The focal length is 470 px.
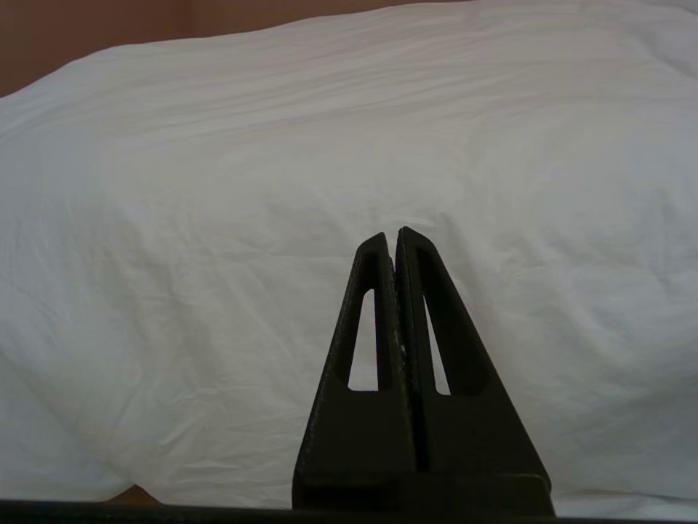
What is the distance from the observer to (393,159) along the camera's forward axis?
0.491 metres

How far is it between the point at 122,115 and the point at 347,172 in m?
0.362

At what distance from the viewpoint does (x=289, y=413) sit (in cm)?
47.5

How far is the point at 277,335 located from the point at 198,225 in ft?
0.463

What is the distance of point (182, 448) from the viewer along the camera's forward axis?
0.522 meters

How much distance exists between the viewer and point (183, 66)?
2.795 feet

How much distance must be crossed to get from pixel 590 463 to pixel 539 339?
13.4 centimetres

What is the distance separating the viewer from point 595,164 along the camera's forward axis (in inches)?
17.62

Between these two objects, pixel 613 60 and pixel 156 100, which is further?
pixel 613 60

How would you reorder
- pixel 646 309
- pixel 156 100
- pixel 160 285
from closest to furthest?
pixel 646 309
pixel 160 285
pixel 156 100

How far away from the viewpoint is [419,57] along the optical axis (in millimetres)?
858

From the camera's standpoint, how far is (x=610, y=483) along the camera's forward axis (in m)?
0.446

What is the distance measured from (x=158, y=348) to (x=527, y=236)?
39.1cm

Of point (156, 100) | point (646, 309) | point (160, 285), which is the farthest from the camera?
point (156, 100)

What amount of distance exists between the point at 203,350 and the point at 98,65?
0.617 m

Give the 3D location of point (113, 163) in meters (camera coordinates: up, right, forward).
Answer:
(0.114, -0.272, 0.547)

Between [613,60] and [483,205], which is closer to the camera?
[483,205]

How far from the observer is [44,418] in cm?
55.1

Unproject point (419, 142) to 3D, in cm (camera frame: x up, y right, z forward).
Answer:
(12.8, 7.5, 50.7)

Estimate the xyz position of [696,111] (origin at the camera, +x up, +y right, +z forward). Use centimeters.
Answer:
(15.9, 36.8, 49.6)

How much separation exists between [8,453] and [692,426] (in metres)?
0.734

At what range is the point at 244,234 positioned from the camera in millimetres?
483

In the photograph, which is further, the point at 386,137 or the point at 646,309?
the point at 386,137
